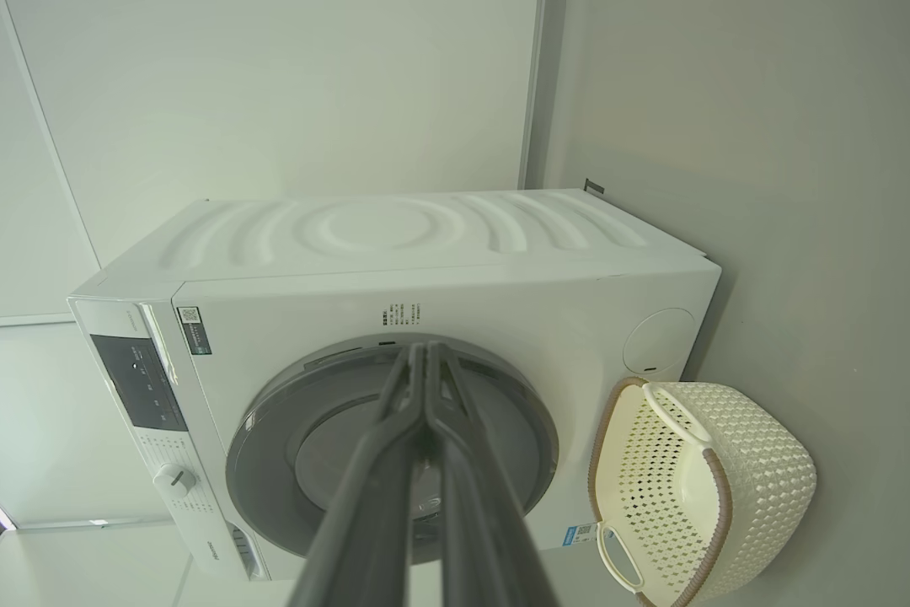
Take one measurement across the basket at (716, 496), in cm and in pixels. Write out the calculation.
Real span: about 29.4 cm
Endpoints: (589, 487), (807, 504)
Apparent span = sqrt((807 - 589)^2 + (504 - 487)^2) = 219 px
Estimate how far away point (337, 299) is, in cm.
46.5
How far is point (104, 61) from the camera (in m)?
0.853
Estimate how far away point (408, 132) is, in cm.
98.5
